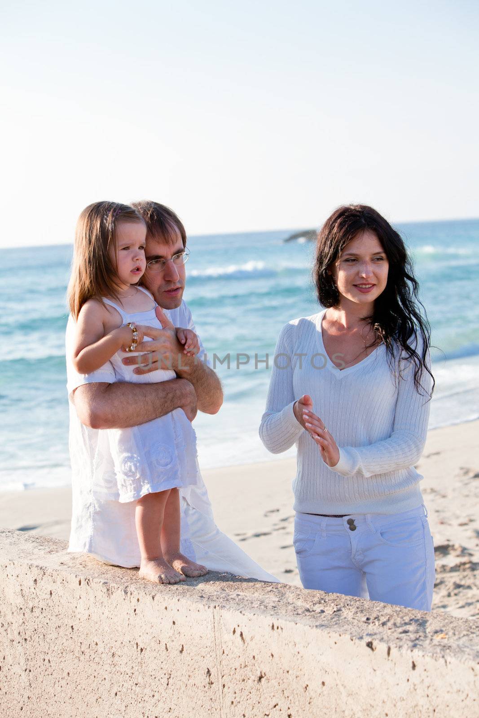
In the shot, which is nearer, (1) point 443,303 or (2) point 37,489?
(2) point 37,489

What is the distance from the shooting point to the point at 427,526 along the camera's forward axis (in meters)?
2.56

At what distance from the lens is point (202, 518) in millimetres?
2570

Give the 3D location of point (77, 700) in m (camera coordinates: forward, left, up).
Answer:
(2.11, 0.48, -1.01)

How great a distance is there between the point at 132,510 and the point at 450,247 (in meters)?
52.4

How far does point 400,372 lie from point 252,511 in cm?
391

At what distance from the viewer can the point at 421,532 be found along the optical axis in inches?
98.3

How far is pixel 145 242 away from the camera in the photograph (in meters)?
2.58

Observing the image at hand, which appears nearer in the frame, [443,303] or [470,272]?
[443,303]

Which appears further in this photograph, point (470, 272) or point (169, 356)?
point (470, 272)

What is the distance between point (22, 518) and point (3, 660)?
4240 millimetres

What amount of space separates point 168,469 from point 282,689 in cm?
78

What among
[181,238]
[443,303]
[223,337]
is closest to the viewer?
[181,238]

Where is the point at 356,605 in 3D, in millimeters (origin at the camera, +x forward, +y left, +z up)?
(1880, -309, -650)

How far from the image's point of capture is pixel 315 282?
281 cm

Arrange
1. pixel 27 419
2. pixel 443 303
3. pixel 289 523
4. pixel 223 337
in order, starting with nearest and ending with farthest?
pixel 289 523
pixel 27 419
pixel 223 337
pixel 443 303

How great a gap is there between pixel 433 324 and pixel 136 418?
16761 millimetres

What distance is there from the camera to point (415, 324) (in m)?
2.66

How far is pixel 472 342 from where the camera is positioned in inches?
588

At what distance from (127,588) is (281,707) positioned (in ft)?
1.76

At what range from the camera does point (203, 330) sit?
1889cm

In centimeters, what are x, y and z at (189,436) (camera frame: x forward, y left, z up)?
(242, 17, -26)

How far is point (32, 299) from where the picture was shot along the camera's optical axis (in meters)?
25.1
